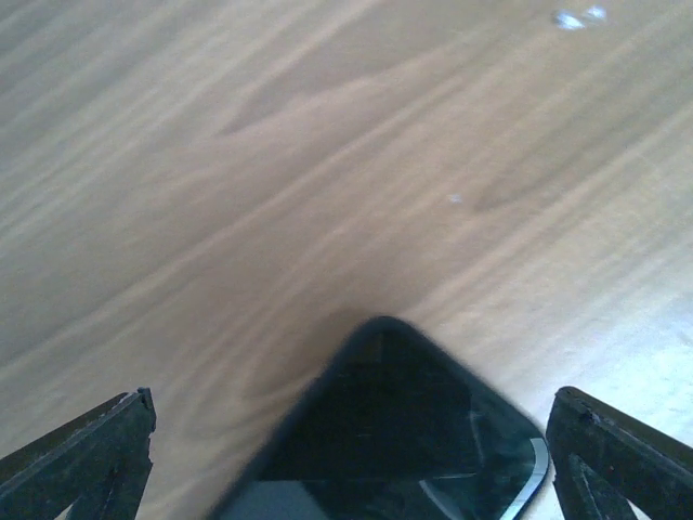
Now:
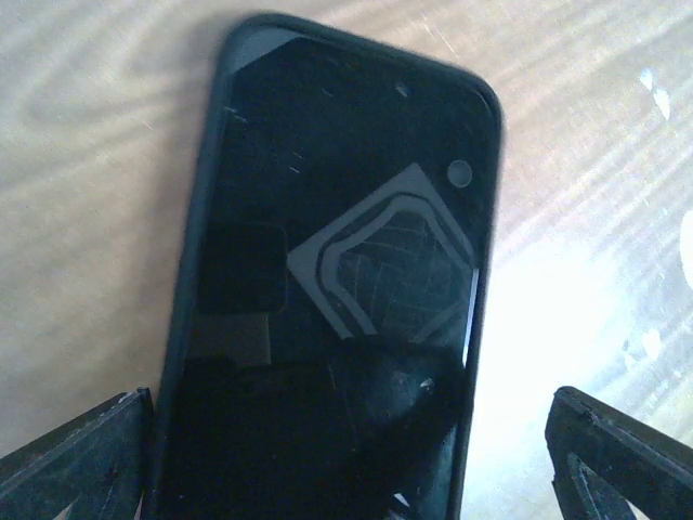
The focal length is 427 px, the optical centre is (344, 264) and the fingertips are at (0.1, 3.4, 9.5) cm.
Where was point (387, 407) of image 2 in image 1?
out of view
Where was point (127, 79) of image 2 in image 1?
[247, 399]
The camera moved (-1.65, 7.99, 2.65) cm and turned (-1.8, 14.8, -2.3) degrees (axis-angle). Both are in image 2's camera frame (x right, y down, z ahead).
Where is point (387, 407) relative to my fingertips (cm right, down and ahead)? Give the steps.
Match in image 1: out of view, so can't triangulate
Depth by eye ~ 11.1 cm
Right of the camera = (x - centre x) * depth / focal length = (387 - 344) * 11.1 / 427 = 1.1 cm
Down from the camera = (y - centre y) * depth / focal length = (407 - 264) * 11.1 / 427 = 3.7 cm
From the fingertips = (right, down, depth) - fingertips = (1.1, 3.7, 11.1) - (0.1, 3.4, 9.5) = (1.0, 0.3, 1.6) cm
Would the fingertips close on that exact spot? maybe
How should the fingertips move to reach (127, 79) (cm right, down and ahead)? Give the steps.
Match in image 1: (247, 399)
Lens distortion: small
Corrected for the turn = (247, 399) rotated by (1.8, -14.8, 2.3) degrees = (117, 390)
Shift in y = 390 - 79 = 311 px
Pixels from centre = 390 - 264 = 126 px
Depth = (focal length * move down - pixels from centre * move ahead) / shift = (427 * 7.99 - 126 * 2.65) / 311 = (3411.73 - 333.9) / 311 = 3077.83 / 311 = 9.9 cm
Right of the camera = (x - centre x) * depth / focal length = (127 - 344) * 9.9 / 427 = -5.0 cm
Down from the camera = (y - centre y) * depth / focal length = (79 - 264) * 9.9 / 427 = -4.3 cm
From the fingertips = (right, down, depth) - fingertips = (-5.0, -4.3, 9.9) - (0.1, 3.4, 9.5) = (-5.1, -7.7, 0.4) cm
Would the fingertips close on that exact spot? no
